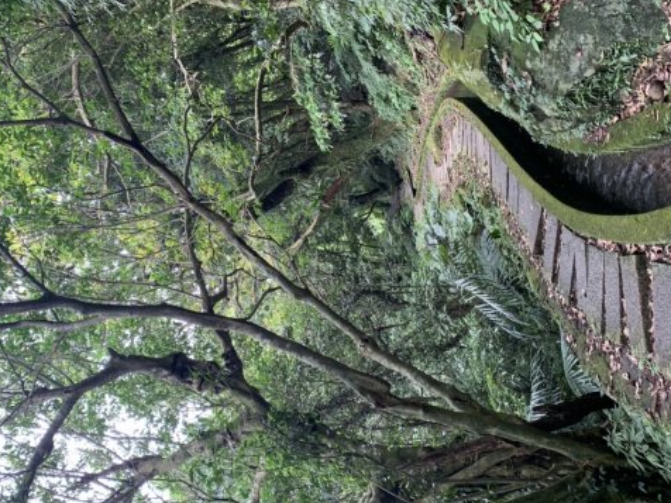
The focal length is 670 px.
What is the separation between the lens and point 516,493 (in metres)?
5.31

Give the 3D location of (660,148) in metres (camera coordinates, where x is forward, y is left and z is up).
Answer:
(3.21, -1.55, 0.49)

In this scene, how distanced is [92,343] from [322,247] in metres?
4.33

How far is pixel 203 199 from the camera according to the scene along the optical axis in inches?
300

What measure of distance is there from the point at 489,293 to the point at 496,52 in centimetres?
238

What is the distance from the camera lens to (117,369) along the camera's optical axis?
176 inches

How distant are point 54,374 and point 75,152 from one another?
9.31ft

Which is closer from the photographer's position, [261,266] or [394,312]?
[261,266]

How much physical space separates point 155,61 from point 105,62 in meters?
0.66

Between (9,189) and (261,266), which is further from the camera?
(9,189)

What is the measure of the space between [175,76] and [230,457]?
5.57 meters

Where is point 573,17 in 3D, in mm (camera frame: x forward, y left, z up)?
(3274, -1160, 1143)

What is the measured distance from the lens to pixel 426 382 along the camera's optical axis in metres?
4.37

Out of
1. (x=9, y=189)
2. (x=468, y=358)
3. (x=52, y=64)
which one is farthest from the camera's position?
(x=52, y=64)

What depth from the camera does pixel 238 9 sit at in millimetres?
7734

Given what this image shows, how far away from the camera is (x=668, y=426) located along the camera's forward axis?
9.89 feet

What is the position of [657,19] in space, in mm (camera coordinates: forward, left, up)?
(2817, -1355, 978)

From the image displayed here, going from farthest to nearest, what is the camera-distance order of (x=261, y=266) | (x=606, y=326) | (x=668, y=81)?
(x=261, y=266) → (x=606, y=326) → (x=668, y=81)

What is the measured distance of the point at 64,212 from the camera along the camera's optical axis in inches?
280

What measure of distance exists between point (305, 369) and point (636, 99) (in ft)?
21.6

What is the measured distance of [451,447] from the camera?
5011 millimetres

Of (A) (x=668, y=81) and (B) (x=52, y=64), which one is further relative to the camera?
(B) (x=52, y=64)

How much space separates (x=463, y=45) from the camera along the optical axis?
455cm
